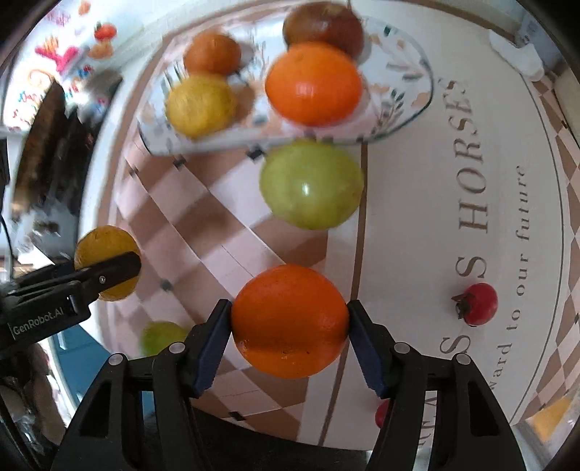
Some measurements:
What distance is there between the bright orange at (290, 326) and the point at (457, 212) in mm? Digits only. 137
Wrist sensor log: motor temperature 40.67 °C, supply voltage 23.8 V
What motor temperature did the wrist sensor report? 40.67 °C
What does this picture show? A black two-fingered gripper is at an orange round fruit on a patterned surface, with more fruit on a plate and scattered around it.
Depth reading at the small red tomato at (476, 304) in mm? Digits only. 100
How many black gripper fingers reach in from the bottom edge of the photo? There are two gripper fingers.
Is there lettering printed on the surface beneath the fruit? Yes, there is.
